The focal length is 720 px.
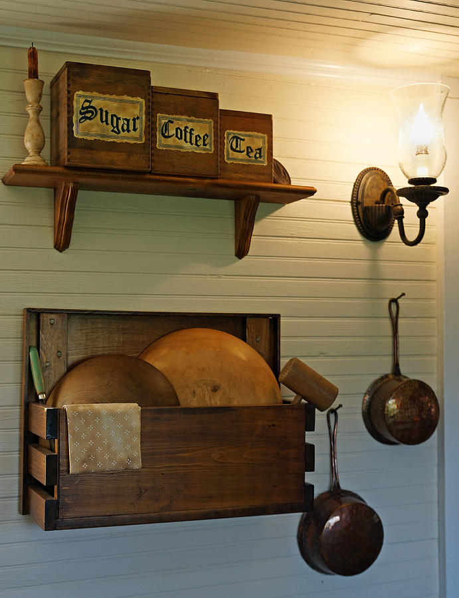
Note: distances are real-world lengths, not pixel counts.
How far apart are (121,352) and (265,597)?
0.84m

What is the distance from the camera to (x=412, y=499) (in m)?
2.32

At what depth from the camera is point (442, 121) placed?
2.20 metres

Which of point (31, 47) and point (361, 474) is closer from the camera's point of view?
point (31, 47)

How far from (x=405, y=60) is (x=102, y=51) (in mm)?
922

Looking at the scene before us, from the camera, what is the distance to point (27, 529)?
1.91m

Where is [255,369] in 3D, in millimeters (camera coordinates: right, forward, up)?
(72, 2000, -194)

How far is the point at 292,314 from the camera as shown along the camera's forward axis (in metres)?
2.21

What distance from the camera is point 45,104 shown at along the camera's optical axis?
1.96m

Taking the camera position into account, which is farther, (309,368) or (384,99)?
(384,99)

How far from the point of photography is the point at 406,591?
229 centimetres

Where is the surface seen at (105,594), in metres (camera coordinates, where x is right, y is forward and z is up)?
(-0.34, 1.97, -0.81)

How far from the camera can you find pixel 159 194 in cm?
205

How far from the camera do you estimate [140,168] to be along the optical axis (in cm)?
182

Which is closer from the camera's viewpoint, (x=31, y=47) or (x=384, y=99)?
(x=31, y=47)

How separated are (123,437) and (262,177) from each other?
811mm

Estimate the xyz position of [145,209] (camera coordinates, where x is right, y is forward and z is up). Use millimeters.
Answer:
(-241, 2062, 255)

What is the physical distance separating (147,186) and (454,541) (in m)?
1.49

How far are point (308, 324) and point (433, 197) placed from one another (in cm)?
53

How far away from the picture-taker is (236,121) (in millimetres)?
1984

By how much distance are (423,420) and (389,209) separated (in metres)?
0.67
